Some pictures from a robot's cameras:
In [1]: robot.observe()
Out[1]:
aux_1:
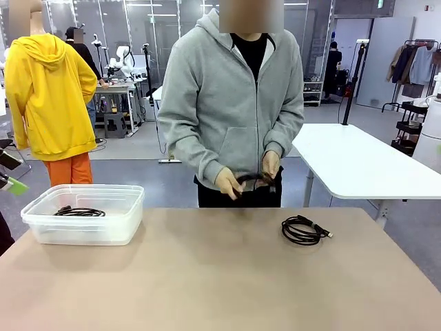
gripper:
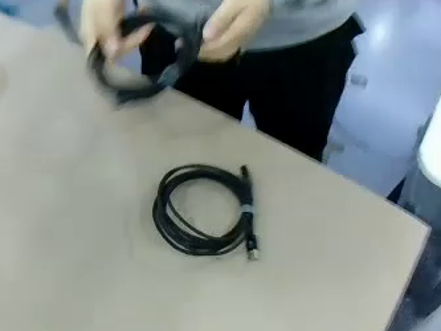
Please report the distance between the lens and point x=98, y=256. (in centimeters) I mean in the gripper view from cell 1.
57.9
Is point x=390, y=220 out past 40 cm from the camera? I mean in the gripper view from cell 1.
yep
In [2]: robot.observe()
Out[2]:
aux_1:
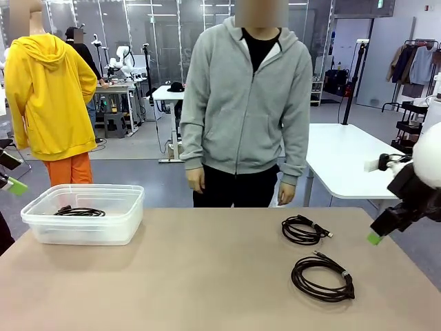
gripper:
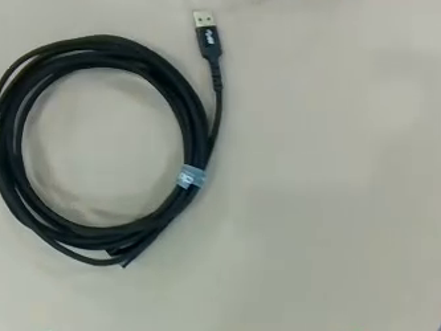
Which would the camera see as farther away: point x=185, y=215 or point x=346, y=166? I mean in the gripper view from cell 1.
point x=346, y=166
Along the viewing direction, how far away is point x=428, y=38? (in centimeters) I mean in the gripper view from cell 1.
238.0
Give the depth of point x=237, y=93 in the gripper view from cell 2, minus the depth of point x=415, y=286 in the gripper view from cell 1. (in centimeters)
-110.1
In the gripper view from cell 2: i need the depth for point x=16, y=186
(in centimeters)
30.0
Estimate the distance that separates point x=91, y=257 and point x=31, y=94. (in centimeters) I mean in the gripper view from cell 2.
12.0
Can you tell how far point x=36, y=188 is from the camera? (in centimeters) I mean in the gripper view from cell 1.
63.4
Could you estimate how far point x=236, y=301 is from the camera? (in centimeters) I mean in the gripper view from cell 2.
31.9
